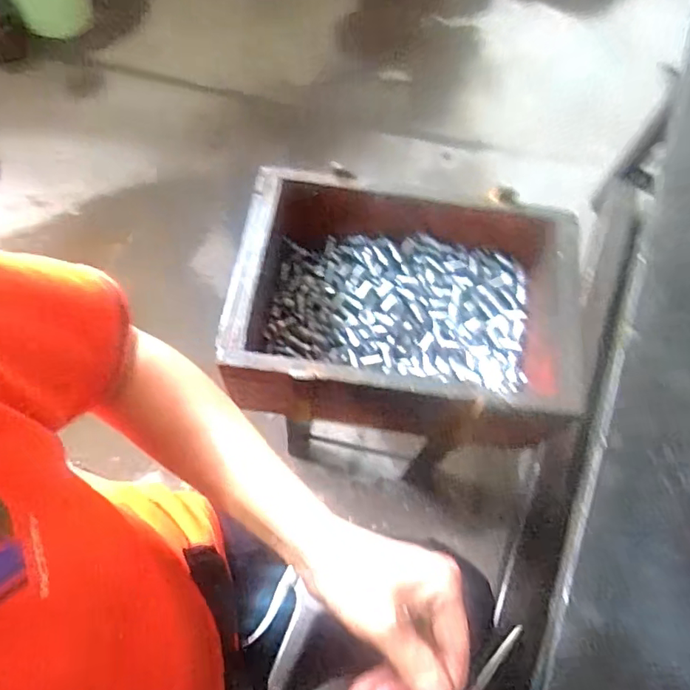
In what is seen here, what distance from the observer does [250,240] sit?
0.571 metres

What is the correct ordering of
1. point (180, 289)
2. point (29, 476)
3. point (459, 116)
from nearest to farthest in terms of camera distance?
1. point (29, 476)
2. point (180, 289)
3. point (459, 116)

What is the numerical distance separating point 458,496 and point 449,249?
0.481 metres

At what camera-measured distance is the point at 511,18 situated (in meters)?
1.548

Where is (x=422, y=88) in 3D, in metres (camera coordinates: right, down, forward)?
(0.197, -0.660, 1.412)

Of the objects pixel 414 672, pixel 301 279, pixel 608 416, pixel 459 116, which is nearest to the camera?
pixel 414 672

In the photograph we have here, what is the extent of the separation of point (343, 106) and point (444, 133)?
27.3 cm

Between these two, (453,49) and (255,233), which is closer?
(255,233)

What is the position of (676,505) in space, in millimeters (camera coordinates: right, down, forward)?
(265, 129, 435)

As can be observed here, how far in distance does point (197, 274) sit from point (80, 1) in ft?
2.719

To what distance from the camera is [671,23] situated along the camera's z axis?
4.193ft

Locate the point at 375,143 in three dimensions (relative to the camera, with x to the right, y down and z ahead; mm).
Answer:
(75, -501, 1362)

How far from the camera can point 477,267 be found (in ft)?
2.236

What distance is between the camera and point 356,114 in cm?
139.6

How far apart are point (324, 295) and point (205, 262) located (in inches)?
21.78

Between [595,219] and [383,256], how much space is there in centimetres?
82.1

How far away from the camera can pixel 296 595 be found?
1.646ft

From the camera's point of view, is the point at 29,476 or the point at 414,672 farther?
the point at 414,672

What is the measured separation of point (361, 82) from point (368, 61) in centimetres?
6.6

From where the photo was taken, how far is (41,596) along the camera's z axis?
208 millimetres

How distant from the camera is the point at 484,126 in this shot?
4.622 feet

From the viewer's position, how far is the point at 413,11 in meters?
1.494

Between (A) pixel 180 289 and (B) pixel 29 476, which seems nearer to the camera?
(B) pixel 29 476
